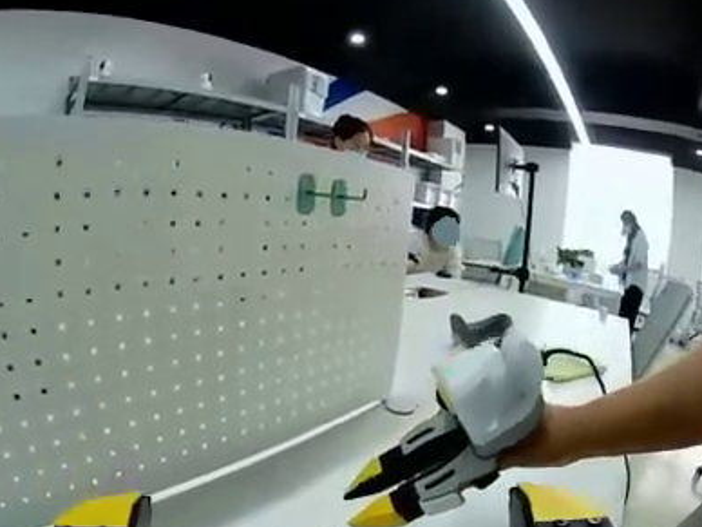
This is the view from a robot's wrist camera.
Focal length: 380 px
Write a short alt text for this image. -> A hand-held gripper at work beside a board in a bright office.
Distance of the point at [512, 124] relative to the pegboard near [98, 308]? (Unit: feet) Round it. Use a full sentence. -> A string stretched from the pegboard near [98, 308] to the point at [512, 124] would measure 20 feet.
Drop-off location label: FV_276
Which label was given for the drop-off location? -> FV_276
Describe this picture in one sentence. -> A hand holds a white gripper device with black and yellow fingertips over a white table beside a perforated board, with people and shelves in the room behind.
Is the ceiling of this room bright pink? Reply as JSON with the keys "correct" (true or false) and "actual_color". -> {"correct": false, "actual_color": "black"}
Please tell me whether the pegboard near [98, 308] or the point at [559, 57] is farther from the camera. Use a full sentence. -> Comparing the pegboard near [98, 308] with the point at [559, 57], the object at greater depth is the point at [559, 57].
